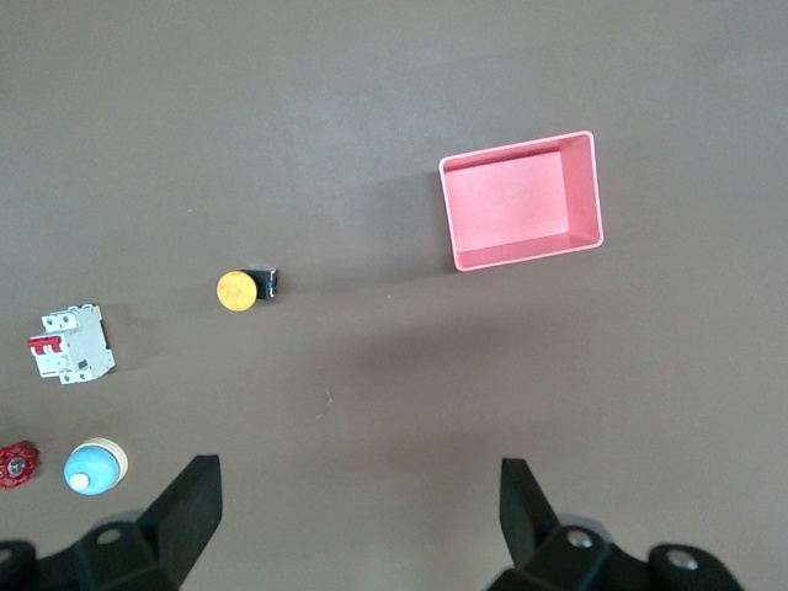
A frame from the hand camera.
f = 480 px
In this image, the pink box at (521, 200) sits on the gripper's right.
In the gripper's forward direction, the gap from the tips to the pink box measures 36.4 centimeters.
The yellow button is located 33.0 centimeters from the end effector's fingertips.
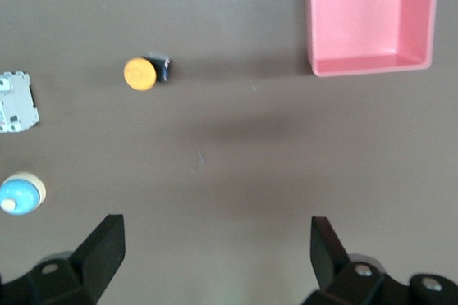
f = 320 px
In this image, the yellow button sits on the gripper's left.
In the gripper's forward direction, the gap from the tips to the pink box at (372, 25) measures 29.3 centimeters.
